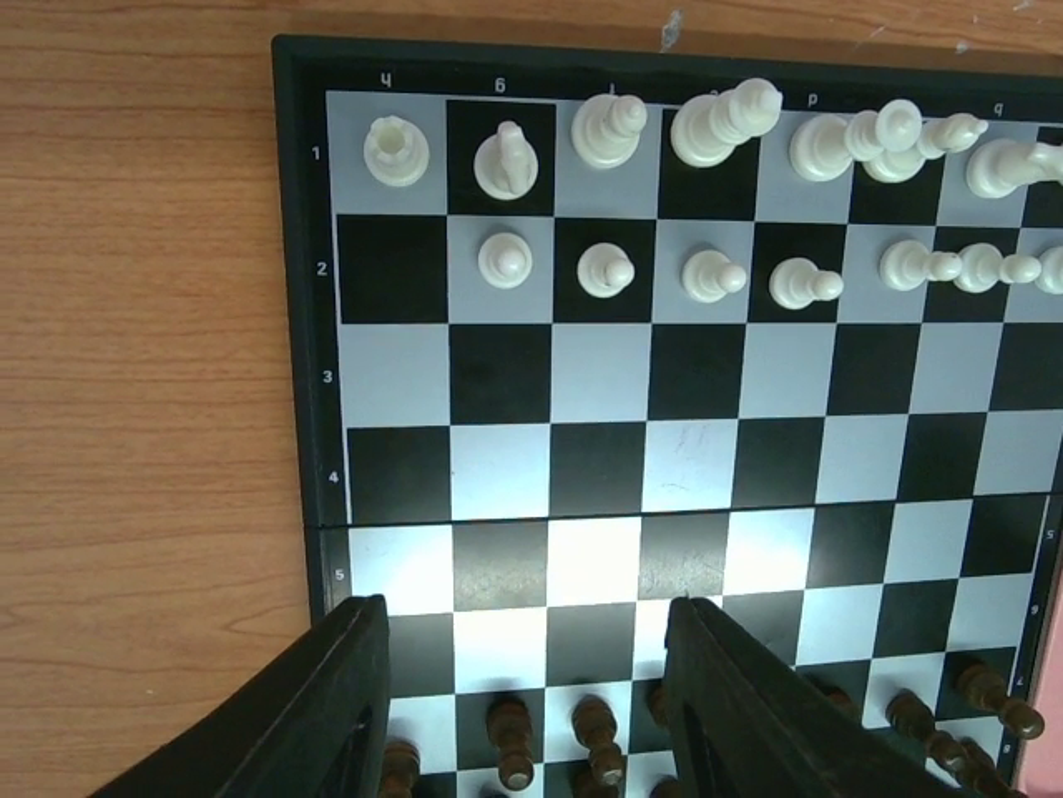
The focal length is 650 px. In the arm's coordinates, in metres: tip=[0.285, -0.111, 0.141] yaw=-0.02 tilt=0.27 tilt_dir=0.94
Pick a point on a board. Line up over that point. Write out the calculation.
Board: pixel (537, 461)
Going straight down, the gripper lands at: (473, 438)
Error right in the picture ~ 0.020 m
Error up in the picture ~ -0.009 m
Picture right, in the arm's axes = (cos(yaw), sin(yaw)) = (cos(-0.02), sin(-0.02)) = (1.000, -0.020)
Picture up, in the arm's axes = (-sin(yaw), cos(yaw)) = (0.020, 1.000)
Move = error right * picture right + error up * picture up = 0.020 * (1.000, -0.020) + (-0.009) * (0.020, 1.000) = (0.020, -0.009) m
Goal = tip + move = (0.285, -0.111) + (0.020, -0.009) = (0.305, -0.120) m
Length of the move = sqrt(0.020**2 + (-0.009)**2) = 0.022 m
Already lined up (within 0.02 m)? 0.022 >= 0.02, so no
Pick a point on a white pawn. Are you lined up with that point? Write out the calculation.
White pawn: pixel (799, 283)
Going straight down, the gripper lands at: (473, 438)
Error right in the picture ~ 0.099 m
Error up in the picture ~ 0.047 m
Picture right, in the arm's axes = (cos(yaw), sin(yaw)) = (cos(-0.02), sin(-0.02)) = (1.000, -0.020)
Picture up, in the arm's axes = (-sin(yaw), cos(yaw)) = (0.020, 1.000)
Move = error right * picture right + error up * picture up = 0.099 * (1.000, -0.020) + 0.047 * (0.020, 1.000) = (0.100, 0.045) m
Goal = tip + move = (0.285, -0.111) + (0.100, 0.045) = (0.385, -0.066) m
Length of the move = sqrt(0.100**2 + 0.045**2) = 0.110 m
Lined up (within 0.02 m)? 0.110 >= 0.02, so no
